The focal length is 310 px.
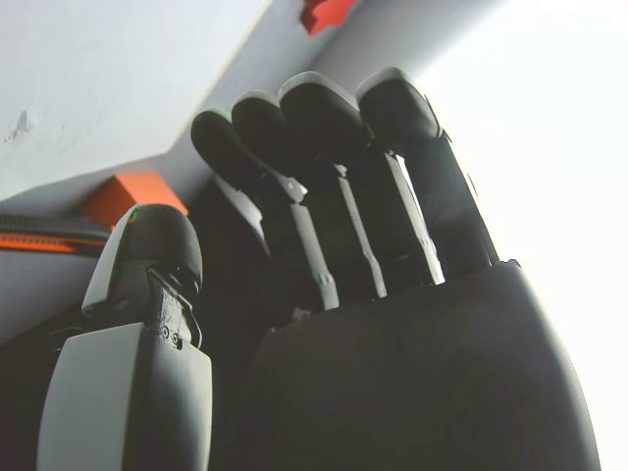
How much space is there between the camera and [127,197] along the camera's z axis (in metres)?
0.262
